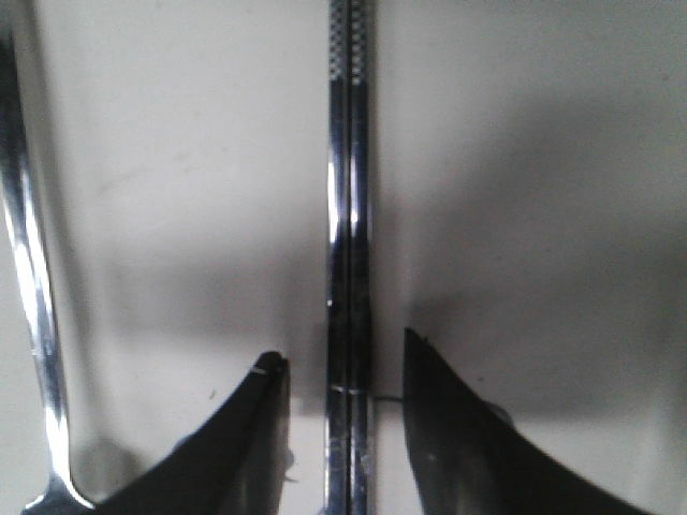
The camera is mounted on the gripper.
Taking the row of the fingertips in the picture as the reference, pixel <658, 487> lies below it.
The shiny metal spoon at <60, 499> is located 77 millimeters from the end effector's fingertips.
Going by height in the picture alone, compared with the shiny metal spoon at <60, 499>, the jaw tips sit higher.
